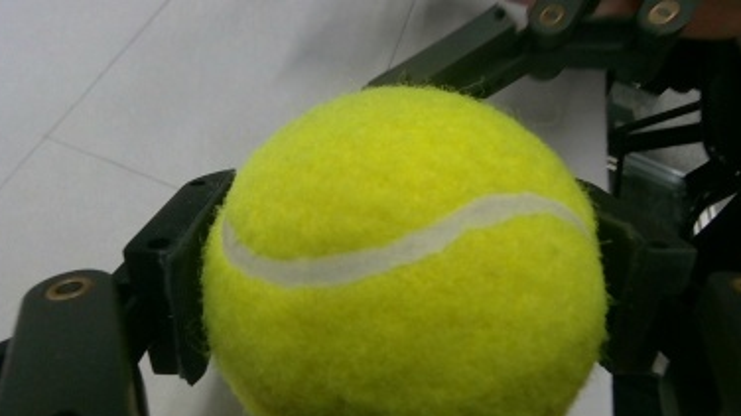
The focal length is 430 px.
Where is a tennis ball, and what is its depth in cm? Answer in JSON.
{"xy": [404, 296], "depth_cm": 5.7}
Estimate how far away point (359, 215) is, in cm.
5.8
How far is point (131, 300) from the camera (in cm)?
7.5
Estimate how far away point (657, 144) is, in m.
1.238
